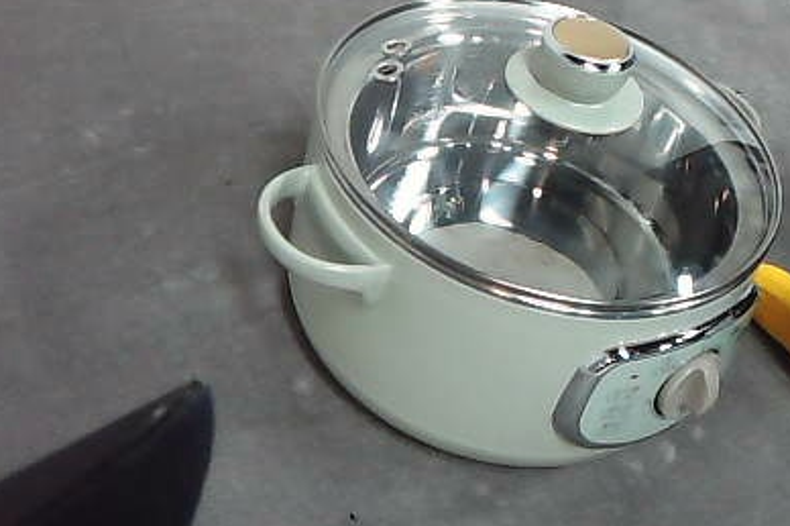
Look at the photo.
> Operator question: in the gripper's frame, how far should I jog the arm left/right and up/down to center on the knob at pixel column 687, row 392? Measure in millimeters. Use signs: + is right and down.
(+76, +155)
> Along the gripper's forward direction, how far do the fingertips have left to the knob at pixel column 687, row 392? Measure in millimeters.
261
